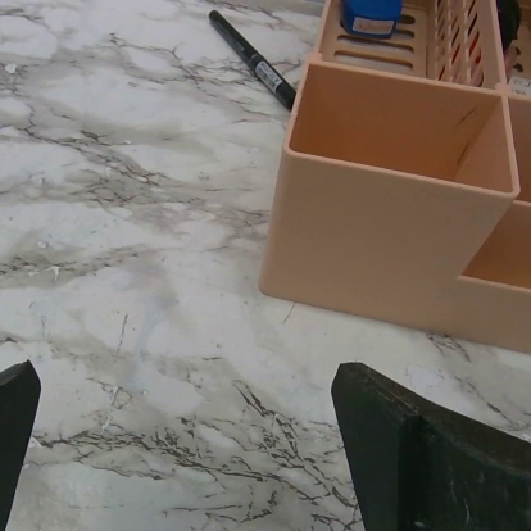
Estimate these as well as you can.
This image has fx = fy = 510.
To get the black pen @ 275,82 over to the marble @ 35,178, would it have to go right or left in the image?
left

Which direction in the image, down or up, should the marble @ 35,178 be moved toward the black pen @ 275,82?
up

